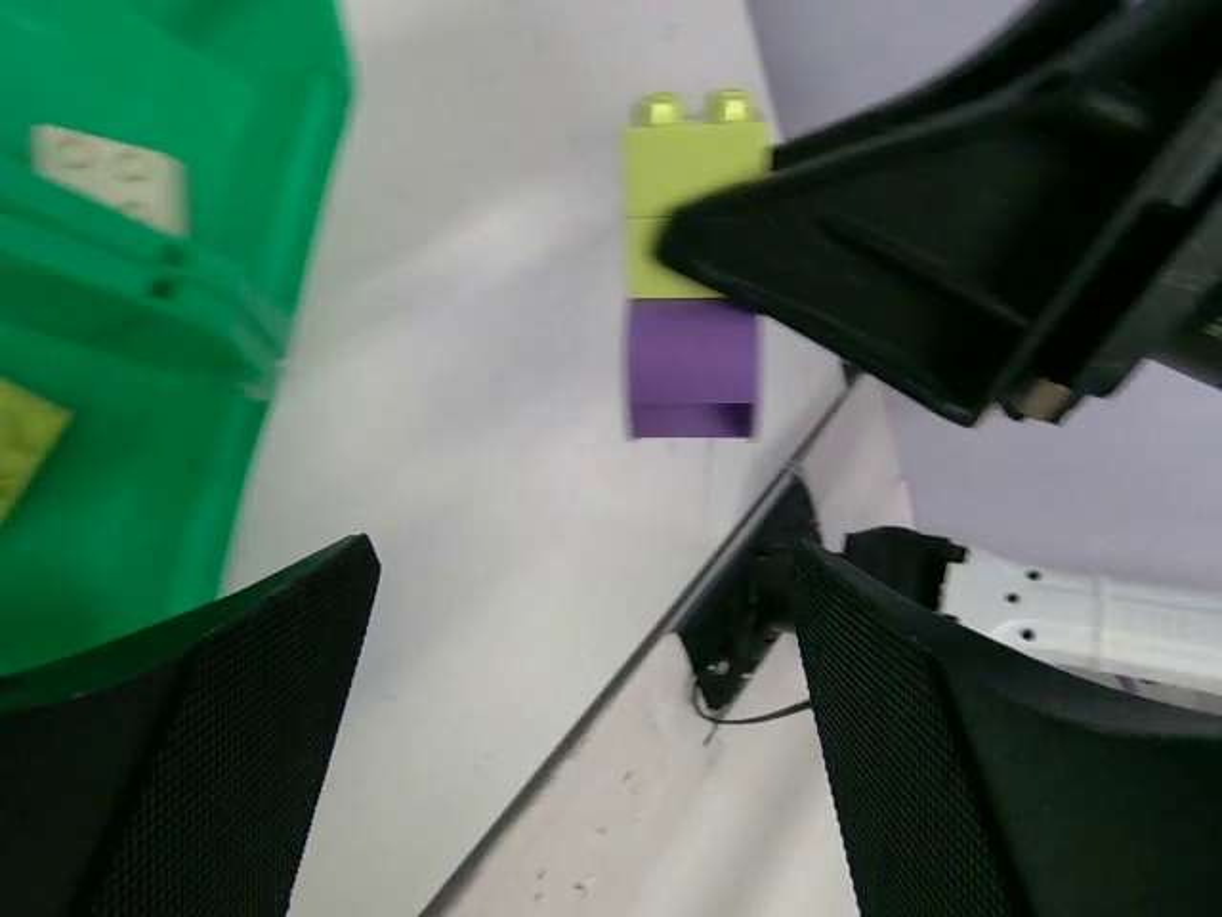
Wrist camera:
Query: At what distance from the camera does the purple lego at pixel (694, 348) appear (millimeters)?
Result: 176 mm
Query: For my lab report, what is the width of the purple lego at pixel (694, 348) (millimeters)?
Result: 30 mm
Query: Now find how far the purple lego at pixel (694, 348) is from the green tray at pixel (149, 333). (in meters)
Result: 0.169 m
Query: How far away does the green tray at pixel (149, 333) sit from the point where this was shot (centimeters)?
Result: 22.7 cm
